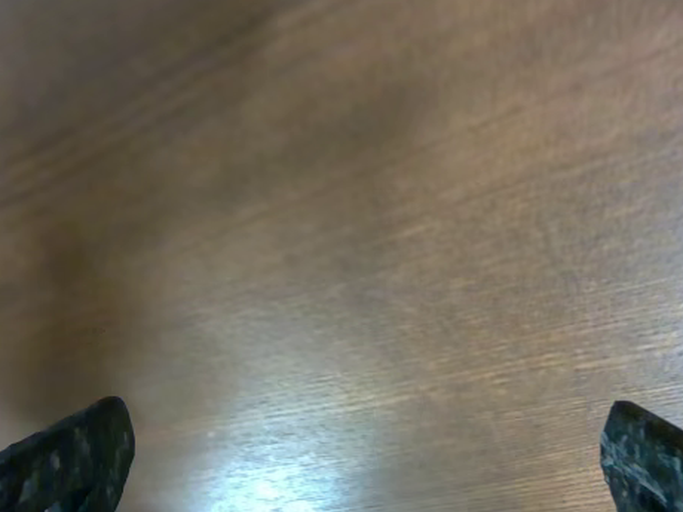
Q1. Of the point at (659,155) and the point at (518,465), which sits deeper in the scene?
A1. point at (518,465)

Q2. Compute the depth of the point at (138,24) in camera coordinates. Answer in inches. Just the number.
A2. 10.3

Q3. If I drew a straight line from the point at (518,465) to the point at (458,76), how long would it be (inches)? Just the number.
A3. 6.8

